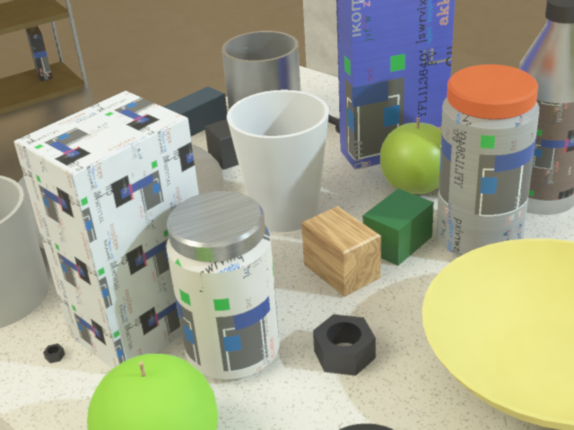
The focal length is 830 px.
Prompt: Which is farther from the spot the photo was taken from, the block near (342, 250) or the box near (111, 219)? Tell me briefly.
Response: The more distant is the block.

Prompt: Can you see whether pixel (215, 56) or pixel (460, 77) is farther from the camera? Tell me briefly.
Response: That would be pixel (215, 56).

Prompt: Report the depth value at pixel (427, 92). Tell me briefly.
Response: It's 77.0 cm away.

